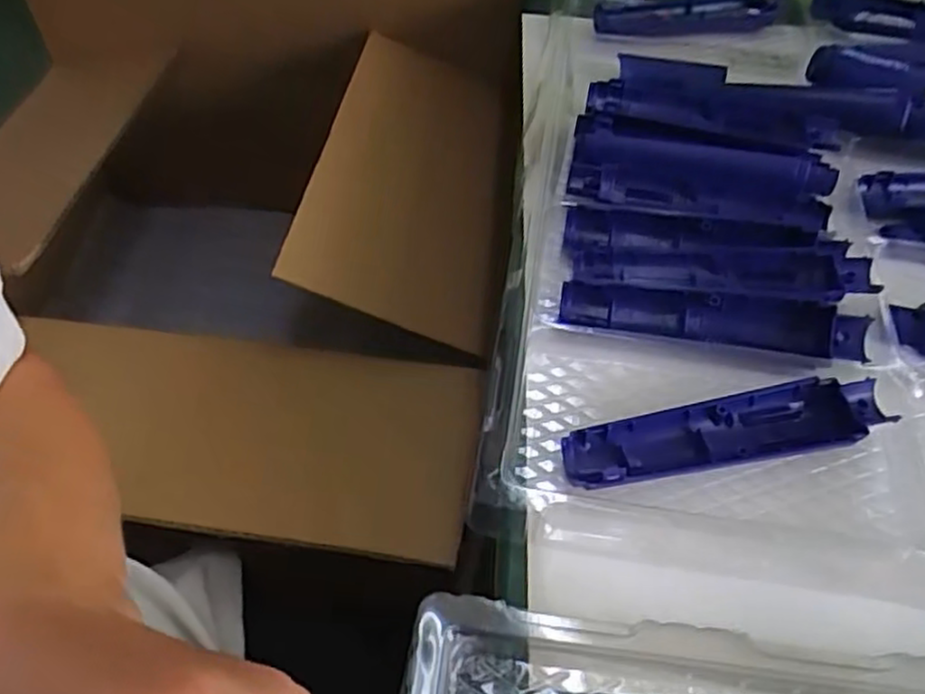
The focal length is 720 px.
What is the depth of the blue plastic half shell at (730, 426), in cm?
37.1
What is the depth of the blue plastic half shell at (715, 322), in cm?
41.2
